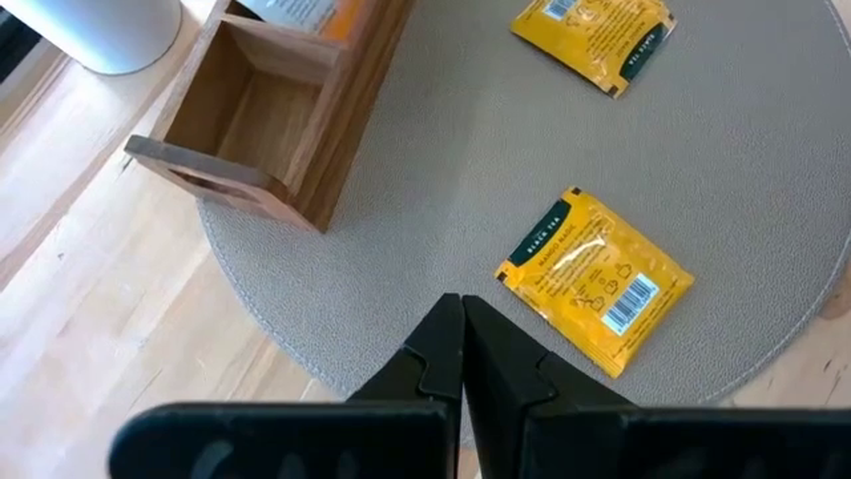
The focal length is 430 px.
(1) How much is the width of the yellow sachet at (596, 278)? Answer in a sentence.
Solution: From the image, the width of the yellow sachet at (596, 278) is estimated at 7.6 cm.
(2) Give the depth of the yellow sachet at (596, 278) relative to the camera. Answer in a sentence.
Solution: From the lens, the yellow sachet at (596, 278) is about 21.8 cm away.
